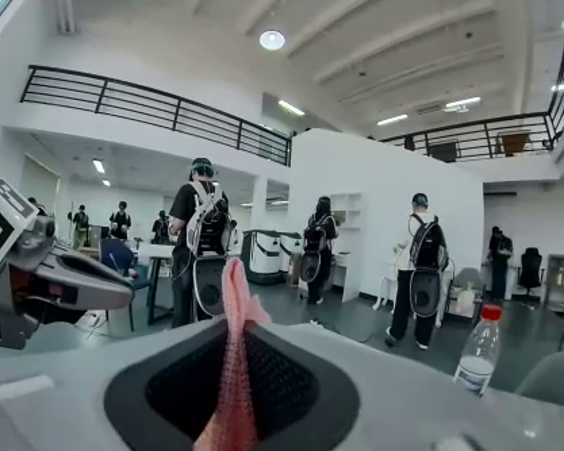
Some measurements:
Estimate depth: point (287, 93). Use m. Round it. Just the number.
5.29

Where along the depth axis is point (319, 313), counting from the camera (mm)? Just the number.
2659

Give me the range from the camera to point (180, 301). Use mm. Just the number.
1391

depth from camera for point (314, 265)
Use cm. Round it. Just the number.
299

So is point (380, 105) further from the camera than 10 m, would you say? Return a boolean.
false

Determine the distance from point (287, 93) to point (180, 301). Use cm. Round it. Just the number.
593

